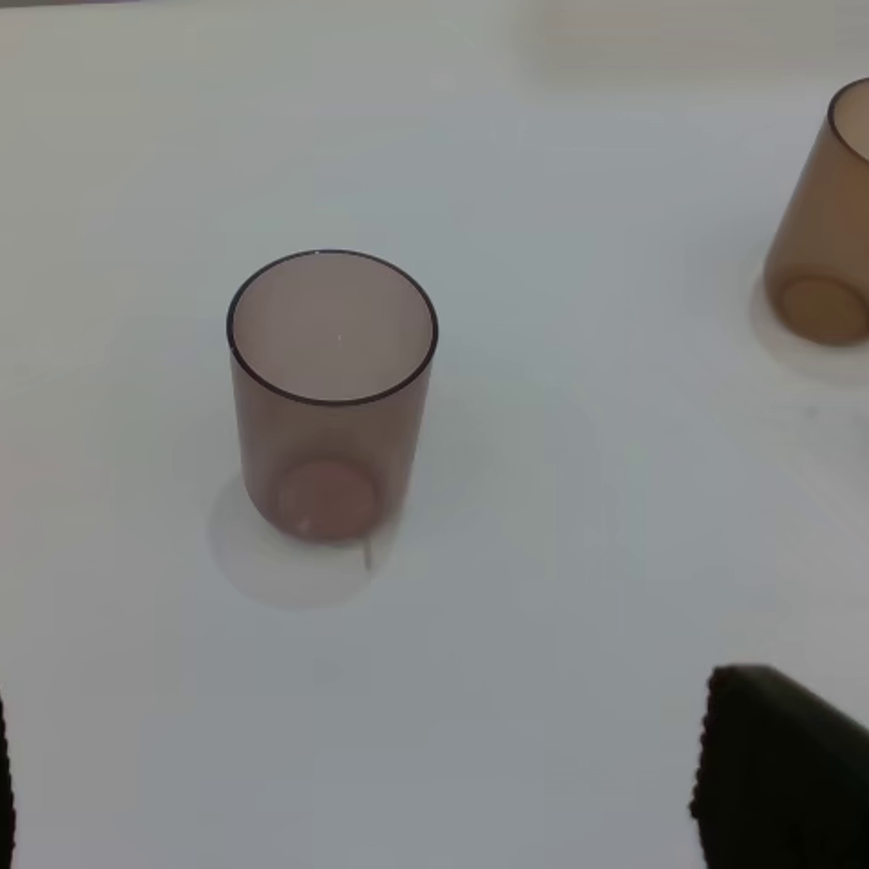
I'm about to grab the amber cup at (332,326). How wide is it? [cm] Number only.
5.9
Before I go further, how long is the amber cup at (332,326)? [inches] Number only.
4.1
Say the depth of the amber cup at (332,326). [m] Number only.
0.371
